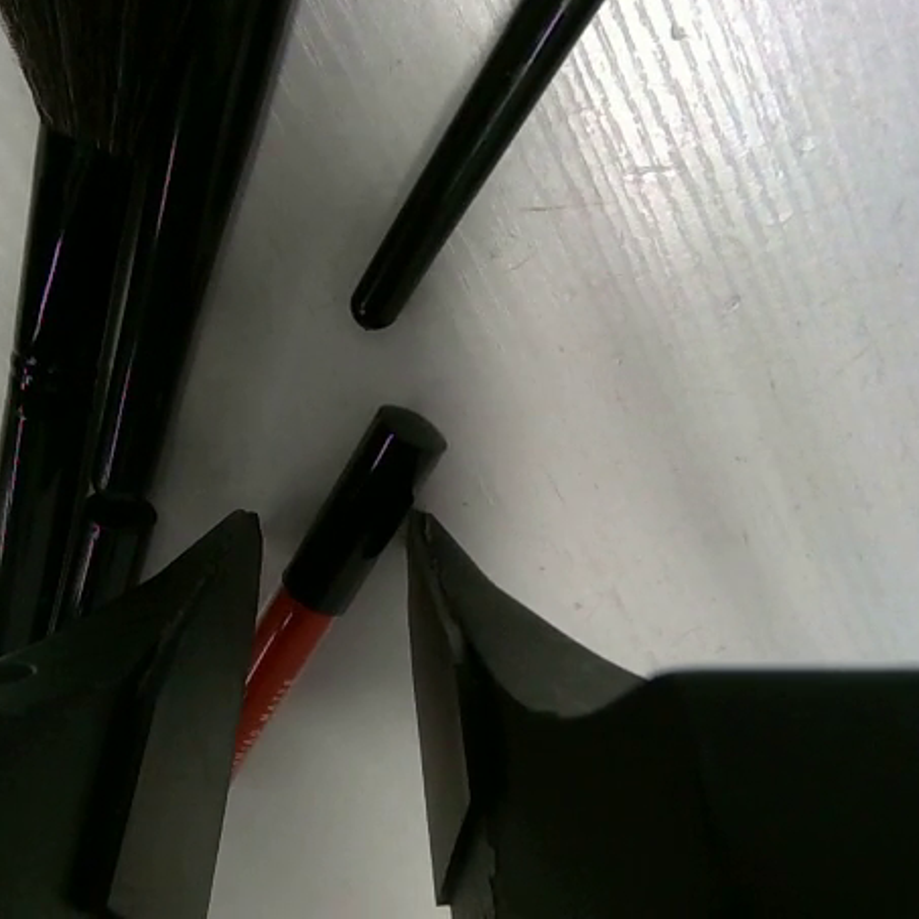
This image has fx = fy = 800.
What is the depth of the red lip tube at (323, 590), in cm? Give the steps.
Real size ≈ 1.3 cm
Opposite edges: (286, 568), (347, 605)
Size in the image = √((347 − 286)² + (605 − 568)²) = 71 px
Distance = focal length × real size / size in the image = 800 × 1.3 / 71 = 14.6 cm
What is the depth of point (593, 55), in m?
0.114
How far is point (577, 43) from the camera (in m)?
0.113
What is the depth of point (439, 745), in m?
0.091
